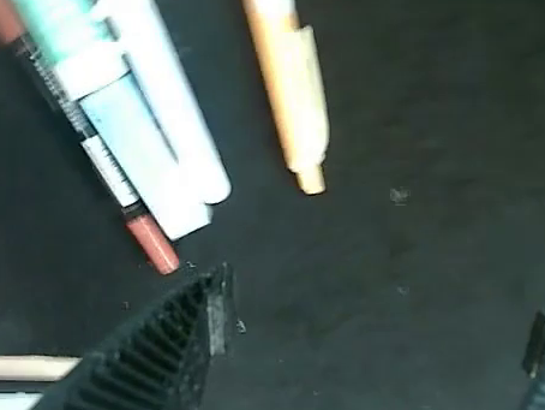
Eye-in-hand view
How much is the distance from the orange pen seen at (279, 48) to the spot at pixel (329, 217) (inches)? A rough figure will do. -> 3 inches
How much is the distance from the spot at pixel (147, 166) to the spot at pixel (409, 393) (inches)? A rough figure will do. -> 6 inches
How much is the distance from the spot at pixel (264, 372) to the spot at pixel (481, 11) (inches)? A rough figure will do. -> 7 inches
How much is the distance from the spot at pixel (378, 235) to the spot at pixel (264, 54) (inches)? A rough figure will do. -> 3 inches
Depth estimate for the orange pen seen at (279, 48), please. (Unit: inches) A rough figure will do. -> 8 inches
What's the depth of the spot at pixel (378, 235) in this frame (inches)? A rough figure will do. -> 9 inches
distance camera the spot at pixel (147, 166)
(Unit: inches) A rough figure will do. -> 8 inches
